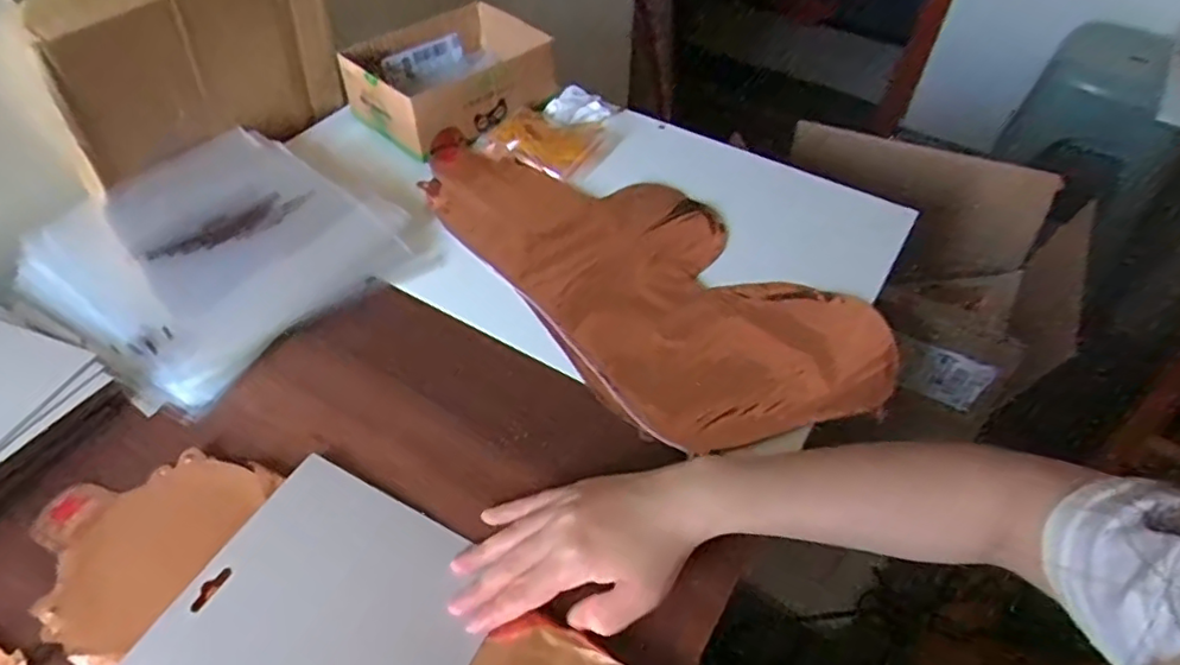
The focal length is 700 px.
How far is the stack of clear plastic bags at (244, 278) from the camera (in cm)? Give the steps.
Opposite edges: (127, 387), (405, 210)
Physical size ≈ 27.1 cm
Size in pixels = √((405 − 127)² + (387 − 210)²) = 330 px
Depth = focal length × physical size ÷ size in pixels = 700 × 27.1 ÷ 330 = 57.5 cm
